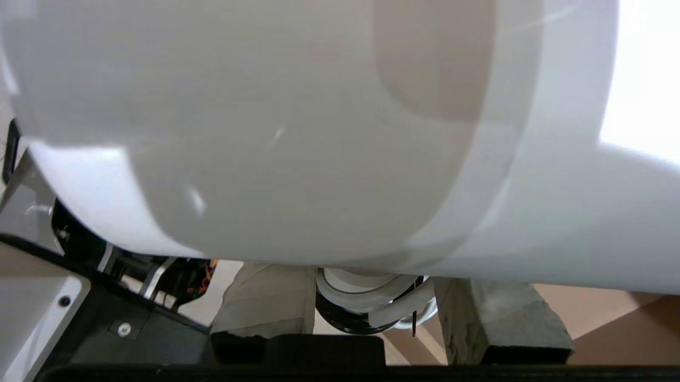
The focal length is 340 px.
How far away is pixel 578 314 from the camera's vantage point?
569 millimetres

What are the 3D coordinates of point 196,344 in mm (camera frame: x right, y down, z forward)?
(-144, 154, 347)

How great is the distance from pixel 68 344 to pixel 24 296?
59 millimetres

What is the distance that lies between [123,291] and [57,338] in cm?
6.5

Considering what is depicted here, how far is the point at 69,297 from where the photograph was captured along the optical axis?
1.088 ft

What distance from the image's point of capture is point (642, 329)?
0.53m

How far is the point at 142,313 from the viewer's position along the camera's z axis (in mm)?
345

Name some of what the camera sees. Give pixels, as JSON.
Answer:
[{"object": "handle", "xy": [401, 305]}]

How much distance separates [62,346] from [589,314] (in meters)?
0.72

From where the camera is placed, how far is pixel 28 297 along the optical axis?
31.6 centimetres

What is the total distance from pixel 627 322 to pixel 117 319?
28.24 inches

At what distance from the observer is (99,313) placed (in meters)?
0.34

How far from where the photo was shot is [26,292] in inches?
12.42

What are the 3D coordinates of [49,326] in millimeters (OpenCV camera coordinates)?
(-270, 126, 320)

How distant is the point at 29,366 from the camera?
1.024ft
